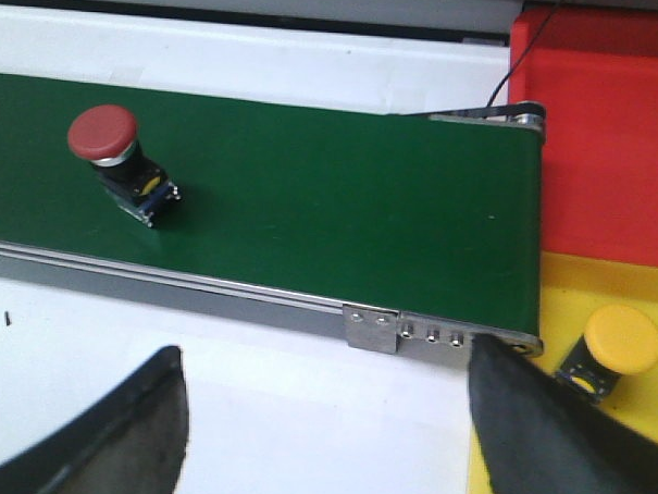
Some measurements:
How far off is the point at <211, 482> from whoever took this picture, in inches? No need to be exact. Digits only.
13
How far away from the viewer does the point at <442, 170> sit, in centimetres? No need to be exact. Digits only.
36
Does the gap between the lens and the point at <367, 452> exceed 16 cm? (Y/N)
Y
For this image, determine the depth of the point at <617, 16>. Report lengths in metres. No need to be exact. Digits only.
0.46
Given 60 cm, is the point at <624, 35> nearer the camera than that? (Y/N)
Y
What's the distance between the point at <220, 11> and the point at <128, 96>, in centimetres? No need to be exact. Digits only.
19
